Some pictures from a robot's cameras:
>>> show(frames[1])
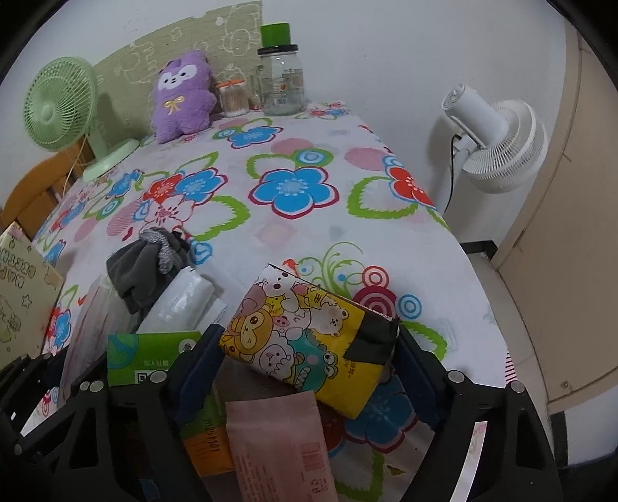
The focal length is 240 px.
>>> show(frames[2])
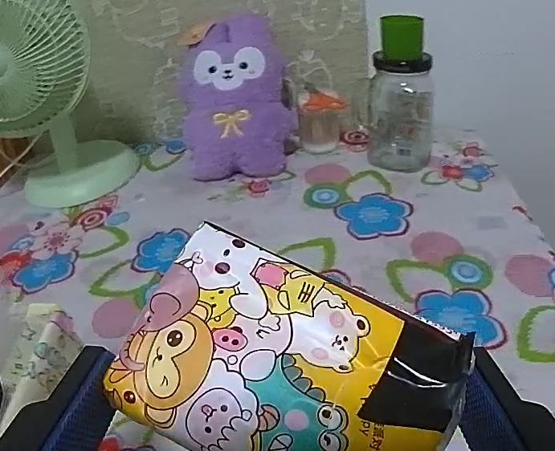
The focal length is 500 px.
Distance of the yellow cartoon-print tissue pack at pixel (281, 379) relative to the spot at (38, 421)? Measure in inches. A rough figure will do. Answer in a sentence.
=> The Euclidean distance from the spot at (38, 421) to the yellow cartoon-print tissue pack at pixel (281, 379) measures 2 inches.
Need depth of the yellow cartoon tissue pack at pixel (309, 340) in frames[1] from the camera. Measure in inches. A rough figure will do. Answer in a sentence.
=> The image puts the yellow cartoon tissue pack at pixel (309, 340) in frames[1] at a depth of 4 inches.
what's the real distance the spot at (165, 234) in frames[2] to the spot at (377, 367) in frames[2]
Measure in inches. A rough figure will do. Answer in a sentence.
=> Between the spot at (165, 234) in frames[2] and the spot at (377, 367) in frames[2], the distance is 18 inches.
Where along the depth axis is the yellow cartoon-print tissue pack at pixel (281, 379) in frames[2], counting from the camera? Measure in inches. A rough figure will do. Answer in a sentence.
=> The image puts the yellow cartoon-print tissue pack at pixel (281, 379) in frames[2] at a depth of 4 inches.
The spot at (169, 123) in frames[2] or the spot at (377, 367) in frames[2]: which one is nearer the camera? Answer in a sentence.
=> Out of the spot at (169, 123) in frames[2] and the spot at (377, 367) in frames[2], closest to the camera is the spot at (377, 367) in frames[2].
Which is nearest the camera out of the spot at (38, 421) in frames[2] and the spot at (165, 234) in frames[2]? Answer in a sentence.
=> Depth-wise, of the spot at (38, 421) in frames[2] and the spot at (165, 234) in frames[2], the nearer is the spot at (38, 421) in frames[2].
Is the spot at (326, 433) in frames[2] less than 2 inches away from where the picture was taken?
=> Nope.
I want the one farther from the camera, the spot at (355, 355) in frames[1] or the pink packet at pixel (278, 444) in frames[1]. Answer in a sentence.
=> As for the spot at (355, 355) in frames[1] and the pink packet at pixel (278, 444) in frames[1], the farther away is the spot at (355, 355) in frames[1].
